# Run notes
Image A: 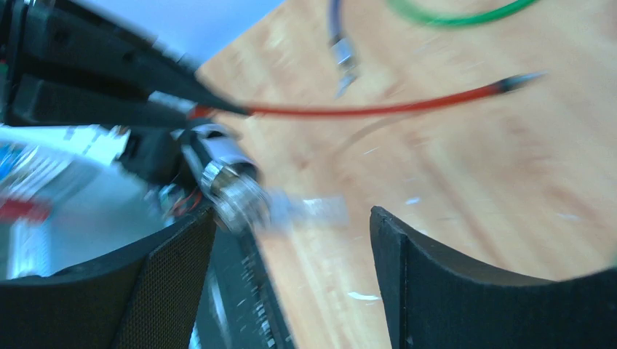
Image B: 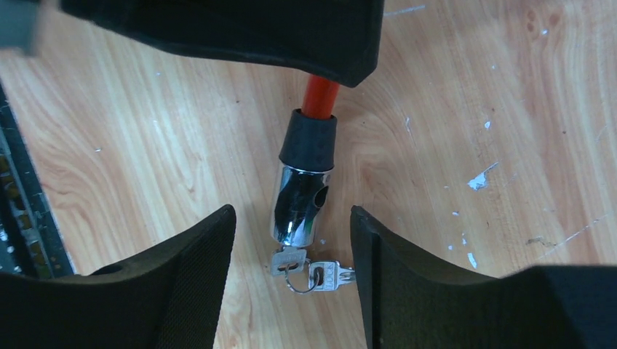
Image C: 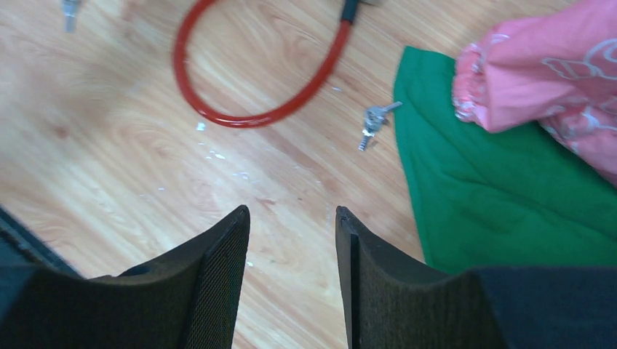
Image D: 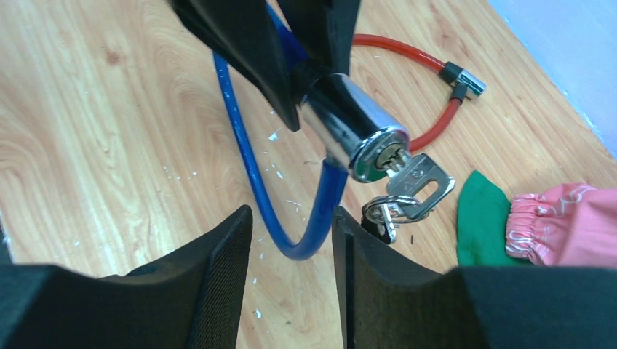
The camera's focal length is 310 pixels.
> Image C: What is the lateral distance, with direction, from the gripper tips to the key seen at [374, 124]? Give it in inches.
3.2 inches to the right
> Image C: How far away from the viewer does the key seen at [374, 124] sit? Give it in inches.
13.5 inches
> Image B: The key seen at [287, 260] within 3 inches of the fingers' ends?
yes
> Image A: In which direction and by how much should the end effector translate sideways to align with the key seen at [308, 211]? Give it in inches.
0.4 inches to the right
